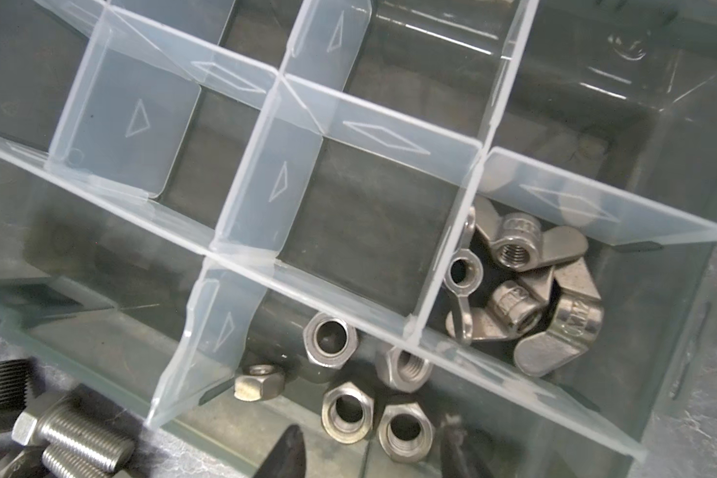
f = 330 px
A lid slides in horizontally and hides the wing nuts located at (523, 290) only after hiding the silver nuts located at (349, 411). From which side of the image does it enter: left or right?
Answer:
left
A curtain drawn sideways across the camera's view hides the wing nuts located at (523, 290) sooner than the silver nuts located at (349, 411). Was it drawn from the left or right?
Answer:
right
